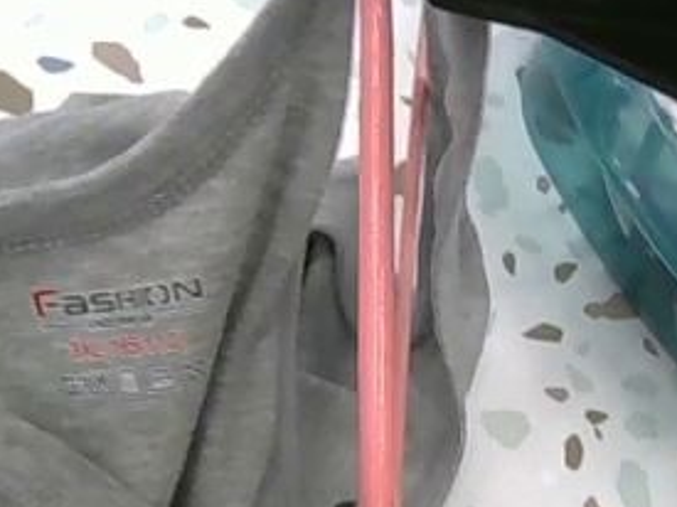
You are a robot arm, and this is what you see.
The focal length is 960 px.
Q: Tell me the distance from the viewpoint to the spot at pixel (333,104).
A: 19.1 cm.
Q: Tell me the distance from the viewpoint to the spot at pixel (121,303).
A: 20.1 cm.
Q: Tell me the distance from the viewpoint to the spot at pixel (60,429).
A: 20.7 cm.
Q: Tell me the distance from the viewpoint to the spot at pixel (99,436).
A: 20.8 cm.
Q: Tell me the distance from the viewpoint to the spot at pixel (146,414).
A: 20.7 cm.
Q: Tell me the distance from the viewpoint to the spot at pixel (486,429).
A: 33.6 cm.
